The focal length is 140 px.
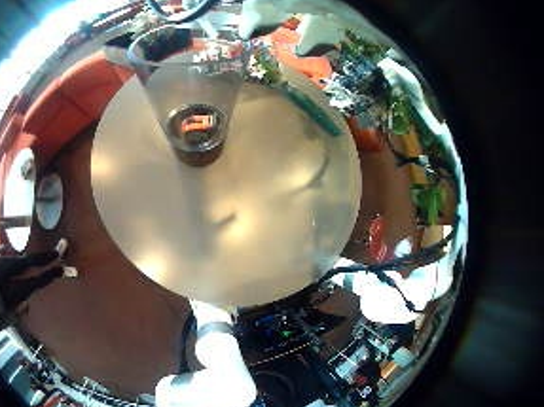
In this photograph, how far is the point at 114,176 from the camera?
0.628 feet

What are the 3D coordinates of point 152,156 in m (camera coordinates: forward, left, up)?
(0.243, 0.262, 0.123)

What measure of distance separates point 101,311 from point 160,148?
1.672 metres

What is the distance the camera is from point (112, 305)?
18.92 inches

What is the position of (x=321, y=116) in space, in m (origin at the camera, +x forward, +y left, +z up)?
(0.463, -0.187, 0.292)

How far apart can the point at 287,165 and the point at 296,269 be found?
0.940 ft

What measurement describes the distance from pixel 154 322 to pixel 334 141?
1.727 m

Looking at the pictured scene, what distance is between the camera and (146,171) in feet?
0.769

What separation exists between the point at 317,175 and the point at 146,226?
0.482 metres

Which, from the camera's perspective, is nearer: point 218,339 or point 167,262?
point 218,339

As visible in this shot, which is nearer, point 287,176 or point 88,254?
point 287,176

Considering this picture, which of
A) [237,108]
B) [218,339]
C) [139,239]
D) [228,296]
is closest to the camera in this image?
[218,339]

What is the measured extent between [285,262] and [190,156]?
0.341 meters

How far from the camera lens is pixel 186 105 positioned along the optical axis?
114mm

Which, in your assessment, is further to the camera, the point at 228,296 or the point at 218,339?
the point at 228,296

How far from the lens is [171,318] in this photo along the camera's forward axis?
2.451 feet

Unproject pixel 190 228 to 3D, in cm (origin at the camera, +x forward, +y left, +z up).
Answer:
(27.5, 17.8, -5.4)

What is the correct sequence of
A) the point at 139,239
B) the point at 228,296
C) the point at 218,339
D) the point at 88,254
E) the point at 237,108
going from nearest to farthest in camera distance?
the point at 218,339 → the point at 139,239 → the point at 228,296 → the point at 237,108 → the point at 88,254

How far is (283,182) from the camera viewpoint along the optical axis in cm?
39.1

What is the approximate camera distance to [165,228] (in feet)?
0.813

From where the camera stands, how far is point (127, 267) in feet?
2.097

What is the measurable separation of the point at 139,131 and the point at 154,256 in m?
0.322

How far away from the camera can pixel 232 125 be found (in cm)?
34.2
